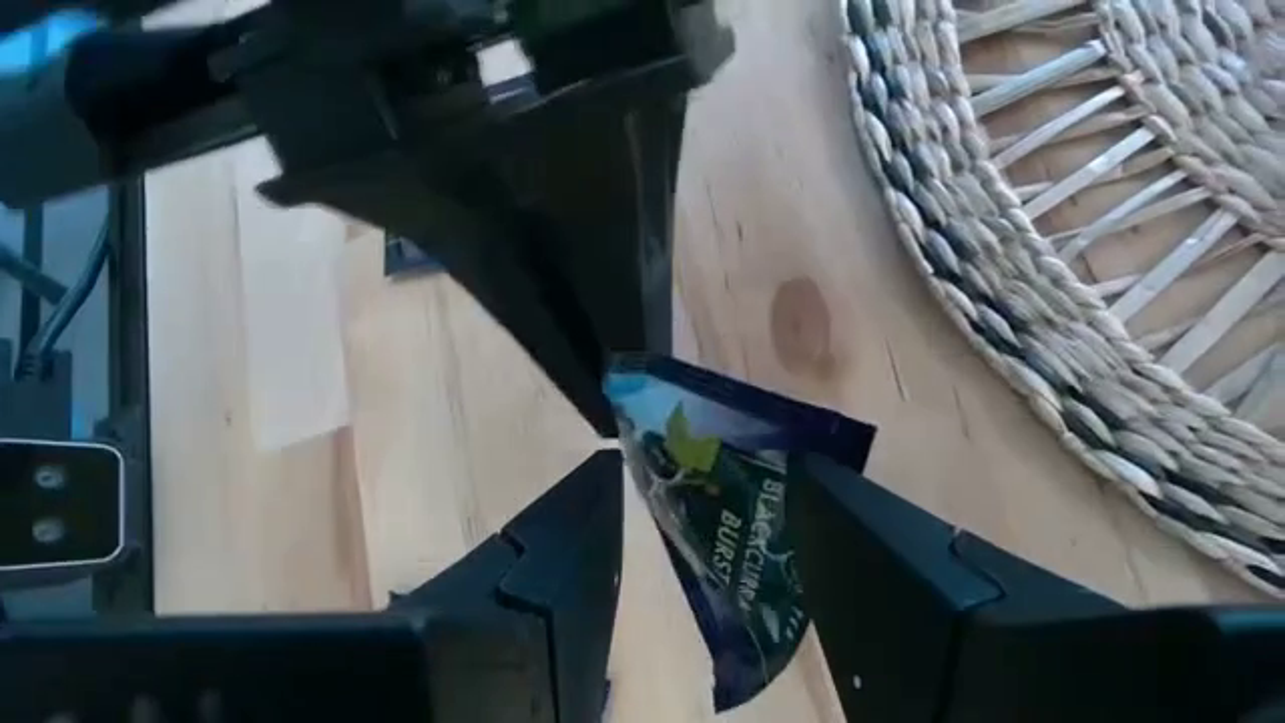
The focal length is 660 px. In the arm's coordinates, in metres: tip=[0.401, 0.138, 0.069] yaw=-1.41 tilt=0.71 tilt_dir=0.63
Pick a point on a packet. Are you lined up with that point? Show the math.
Packet: at (715, 432)
Where the gripper would land, going straight down: (732, 478)
Error right in the image ≈ -0.003 m
Error up in the image ≈ 0.008 m
Image right, in the arm's axes = (cos(yaw), sin(yaw)) = (cos(-1.41), sin(-1.41)) = (0.160, -0.987)
Image up, in the arm's axes = (-sin(yaw), cos(yaw)) = (0.987, 0.160)
Move = error right * image right + error up * image up = -0.003 * (0.160, -0.987) + 0.008 * (0.987, 0.160) = (0.007, 0.004) m
Target = tip + move = (0.401, 0.138) + (0.007, 0.004) = (0.408, 0.142) m
Distance to move = sqrt(0.007^2 + 0.004^2) = 0.008 m
Lined up (within 0.02 m)? 0.008 < 0.02, so yes
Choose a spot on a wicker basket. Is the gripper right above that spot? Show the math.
Wicker basket: at (1073, 119)
Where the gripper would land, going straight down: (732, 478)
Error right in the image ≈ 0.078 m
Error up in the image ≈ 0.095 m
Image right, in the arm's axes = (cos(yaw), sin(yaw)) = (cos(-1.41), sin(-1.41)) = (0.160, -0.987)
Image up, in the arm's axes = (-sin(yaw), cos(yaw)) = (0.987, 0.160)
Move = error right * image right + error up * image up = 0.078 * (0.160, -0.987) + 0.095 * (0.987, 0.160) = (0.106, -0.062) m
Target = tip + move = (0.401, 0.138) + (0.106, -0.062) = (0.507, 0.076) m
Distance to move = sqrt(0.106^2 + (-0.062)^2) = 0.123 m
Lined up (within 0.02 m)? 0.123 >= 0.02, so no
